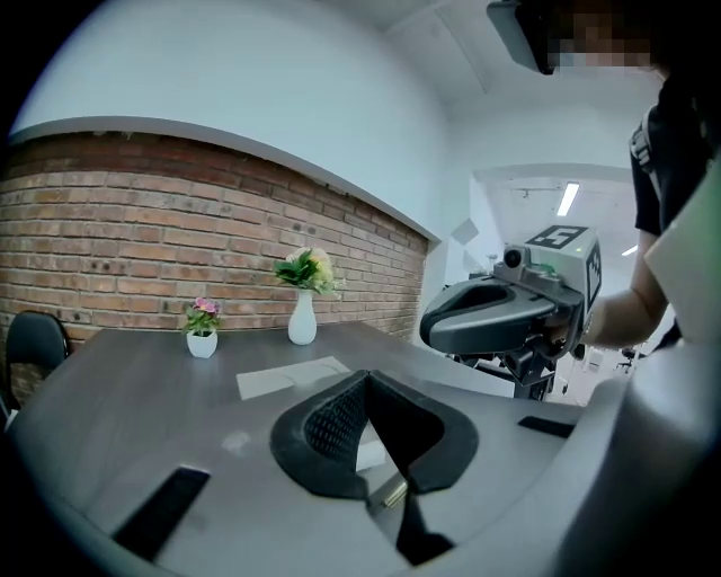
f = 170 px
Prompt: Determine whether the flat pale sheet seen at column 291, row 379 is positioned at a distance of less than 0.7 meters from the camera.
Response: yes

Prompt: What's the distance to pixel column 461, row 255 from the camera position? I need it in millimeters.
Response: ~1558 millimeters

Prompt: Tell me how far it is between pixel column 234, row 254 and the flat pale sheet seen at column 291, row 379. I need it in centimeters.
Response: ~50.6 centimeters

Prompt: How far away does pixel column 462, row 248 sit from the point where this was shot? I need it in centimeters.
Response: ~157.7 centimeters

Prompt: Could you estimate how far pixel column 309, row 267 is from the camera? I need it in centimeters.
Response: ~54.1 centimeters

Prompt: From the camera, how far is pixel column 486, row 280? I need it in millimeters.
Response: ~159 millimeters

